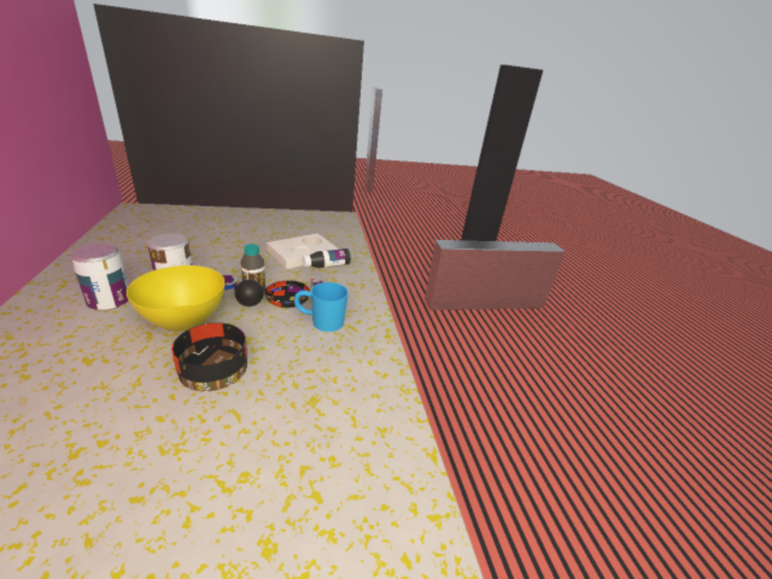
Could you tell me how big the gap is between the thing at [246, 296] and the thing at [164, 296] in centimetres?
2.8

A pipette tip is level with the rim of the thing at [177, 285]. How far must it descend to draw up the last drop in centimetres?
7.1

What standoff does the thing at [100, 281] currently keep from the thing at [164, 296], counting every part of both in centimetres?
5.0

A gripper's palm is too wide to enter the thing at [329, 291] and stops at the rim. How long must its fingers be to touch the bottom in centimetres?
7.0

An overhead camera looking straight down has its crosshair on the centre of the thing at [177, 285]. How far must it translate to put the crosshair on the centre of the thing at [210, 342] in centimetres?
16.1

